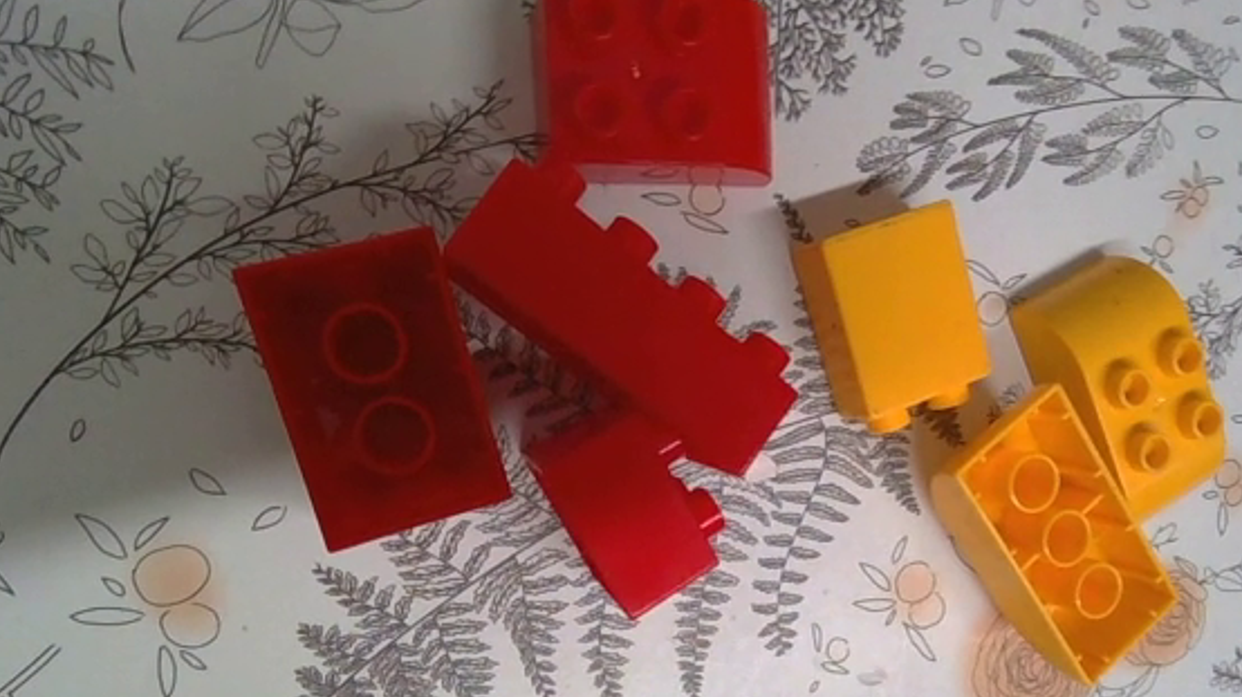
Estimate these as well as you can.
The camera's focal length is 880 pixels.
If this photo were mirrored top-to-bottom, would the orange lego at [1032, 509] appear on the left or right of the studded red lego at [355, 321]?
right
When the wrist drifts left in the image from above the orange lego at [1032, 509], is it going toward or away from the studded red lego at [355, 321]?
toward
